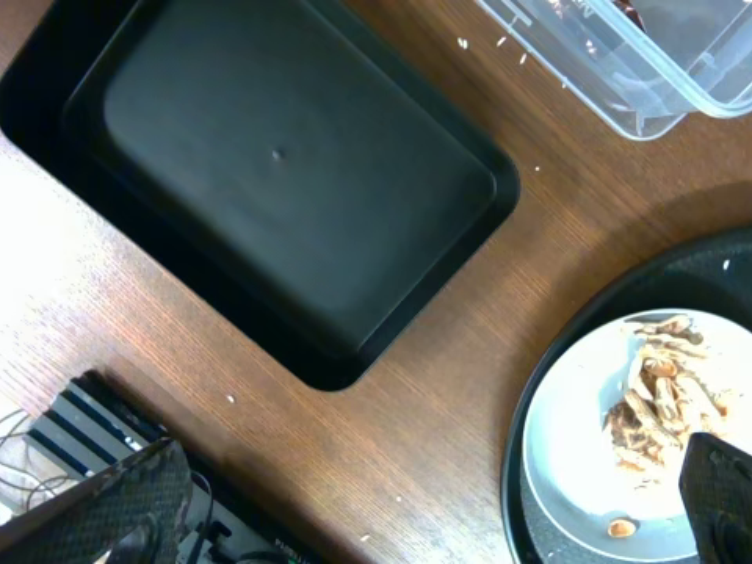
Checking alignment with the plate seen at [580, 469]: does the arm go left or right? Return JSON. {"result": "right"}
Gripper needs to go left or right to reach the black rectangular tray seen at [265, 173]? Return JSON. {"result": "left"}
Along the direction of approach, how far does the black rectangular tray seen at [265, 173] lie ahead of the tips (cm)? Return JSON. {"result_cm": 26.9}
